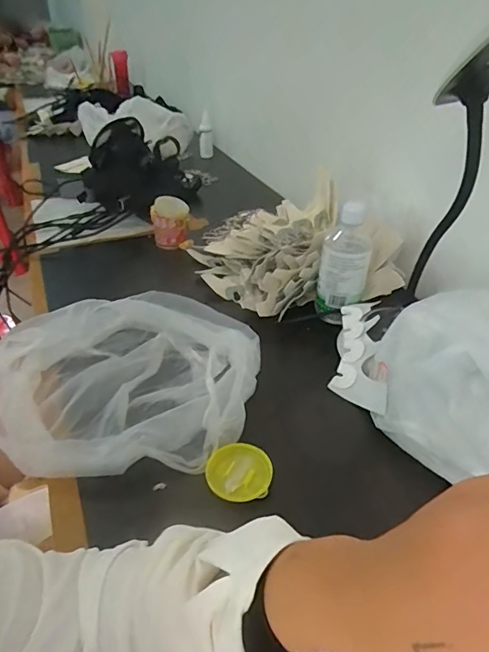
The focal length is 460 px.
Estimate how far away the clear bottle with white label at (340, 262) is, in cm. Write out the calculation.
Edge pixels: (357, 201), (333, 325)
Actual span ~ 18.3 cm
Apparent span = sqrt((357 - 333)**2 + (325 - 201)**2) = 126 px
Depth = focal length * actual span / apparent span = 460 * 18.3 / 126 = 66.8 cm
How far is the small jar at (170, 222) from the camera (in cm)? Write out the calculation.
Edge pixels: (170, 196), (170, 250)
Actual span ~ 10.6 cm
Apparent span = 250 - 196 = 54 px
Depth = focal length * actual span / apparent span = 460 * 10.6 / 54 = 90.3 cm
